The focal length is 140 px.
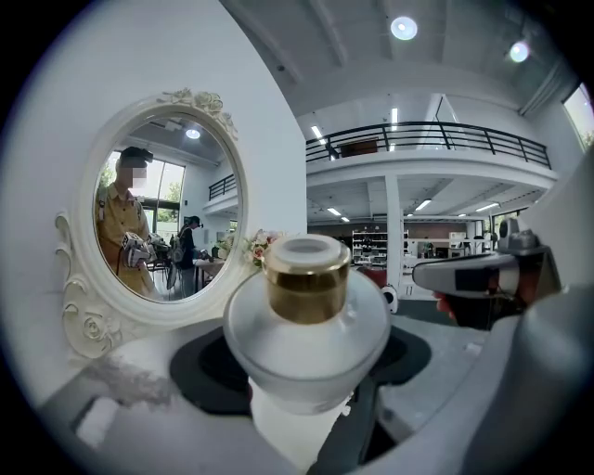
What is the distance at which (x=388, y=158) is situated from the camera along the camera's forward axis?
2099mm

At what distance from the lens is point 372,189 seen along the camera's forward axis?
3046 millimetres

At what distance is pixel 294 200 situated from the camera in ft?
2.922

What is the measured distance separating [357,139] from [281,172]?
3098mm

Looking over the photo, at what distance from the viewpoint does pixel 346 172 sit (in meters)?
2.541

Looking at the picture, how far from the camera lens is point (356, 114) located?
11.125 feet

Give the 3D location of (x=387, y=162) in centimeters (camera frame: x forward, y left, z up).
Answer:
(215.8, -162.7, 142.5)

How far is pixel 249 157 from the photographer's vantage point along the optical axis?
0.496 m

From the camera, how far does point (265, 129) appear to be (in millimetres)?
589

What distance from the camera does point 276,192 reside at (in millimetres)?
683

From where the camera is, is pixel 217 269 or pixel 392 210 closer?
pixel 217 269

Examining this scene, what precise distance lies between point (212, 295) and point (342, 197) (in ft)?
13.361

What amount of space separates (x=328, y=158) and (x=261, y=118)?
9.472ft

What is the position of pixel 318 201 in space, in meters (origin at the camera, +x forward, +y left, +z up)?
(4.416, -0.625, 1.227)

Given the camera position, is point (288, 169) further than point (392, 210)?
No

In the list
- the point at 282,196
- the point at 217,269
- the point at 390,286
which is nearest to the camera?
the point at 217,269

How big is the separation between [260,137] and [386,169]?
2.540 m

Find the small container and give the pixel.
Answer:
(306,311)
